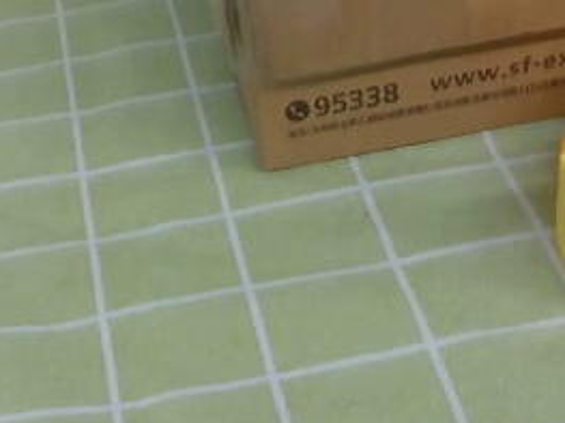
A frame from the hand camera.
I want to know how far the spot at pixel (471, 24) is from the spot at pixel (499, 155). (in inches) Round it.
around 2 in
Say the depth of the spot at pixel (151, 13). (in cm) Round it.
around 58 cm
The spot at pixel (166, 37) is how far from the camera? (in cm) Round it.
around 57 cm
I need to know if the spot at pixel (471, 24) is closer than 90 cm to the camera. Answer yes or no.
yes
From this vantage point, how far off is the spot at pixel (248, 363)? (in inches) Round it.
around 16 in
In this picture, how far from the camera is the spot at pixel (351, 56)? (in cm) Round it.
around 45 cm
